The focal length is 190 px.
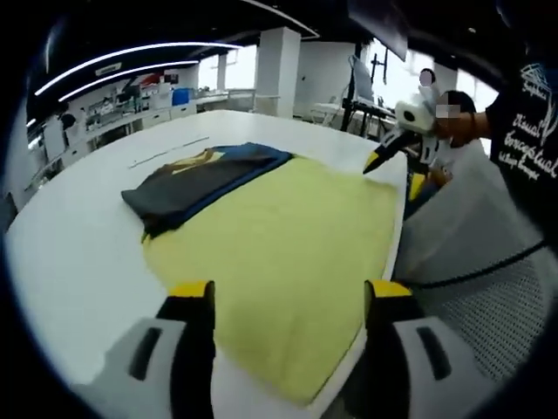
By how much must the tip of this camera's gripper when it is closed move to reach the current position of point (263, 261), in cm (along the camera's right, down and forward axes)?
(-2.2, 0.6, 6.1)

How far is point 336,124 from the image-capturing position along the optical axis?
2.401m

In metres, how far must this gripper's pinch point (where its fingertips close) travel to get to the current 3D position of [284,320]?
0.048

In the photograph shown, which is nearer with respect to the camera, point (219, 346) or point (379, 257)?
point (219, 346)

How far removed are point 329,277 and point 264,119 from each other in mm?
824

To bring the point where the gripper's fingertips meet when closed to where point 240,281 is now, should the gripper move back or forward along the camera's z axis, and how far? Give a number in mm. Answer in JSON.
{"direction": "forward", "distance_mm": 38}

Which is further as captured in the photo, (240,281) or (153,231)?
(153,231)

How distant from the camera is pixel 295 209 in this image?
0.262 metres

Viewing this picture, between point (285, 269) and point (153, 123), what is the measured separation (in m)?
2.469

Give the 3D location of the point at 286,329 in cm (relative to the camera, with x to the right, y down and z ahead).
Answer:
(-0.1, 10.2, 12.9)

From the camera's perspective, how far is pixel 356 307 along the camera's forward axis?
0.482ft

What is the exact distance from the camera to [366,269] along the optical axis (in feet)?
0.603

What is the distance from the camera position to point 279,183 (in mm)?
314

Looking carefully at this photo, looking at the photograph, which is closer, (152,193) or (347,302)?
(347,302)

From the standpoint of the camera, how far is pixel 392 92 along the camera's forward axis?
10.851 feet

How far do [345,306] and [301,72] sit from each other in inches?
221.02

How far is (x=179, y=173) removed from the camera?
12.38 inches

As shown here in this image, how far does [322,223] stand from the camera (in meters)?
0.240

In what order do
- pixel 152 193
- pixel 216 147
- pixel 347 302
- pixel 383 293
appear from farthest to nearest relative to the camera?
pixel 216 147 > pixel 152 193 > pixel 347 302 > pixel 383 293

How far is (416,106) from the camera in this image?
20.6cm

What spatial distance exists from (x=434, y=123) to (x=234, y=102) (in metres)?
2.853

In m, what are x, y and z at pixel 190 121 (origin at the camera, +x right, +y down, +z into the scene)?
(-0.491, -0.430, 0.771)

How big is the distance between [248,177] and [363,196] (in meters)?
0.203

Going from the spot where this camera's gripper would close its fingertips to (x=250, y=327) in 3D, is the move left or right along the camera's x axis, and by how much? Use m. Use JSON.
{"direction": "left", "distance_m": 0.028}

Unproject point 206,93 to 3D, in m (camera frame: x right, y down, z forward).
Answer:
(-2.316, -3.212, 4.174)

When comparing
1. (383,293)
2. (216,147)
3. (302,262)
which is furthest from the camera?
(216,147)

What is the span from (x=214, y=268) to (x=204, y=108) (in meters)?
3.592
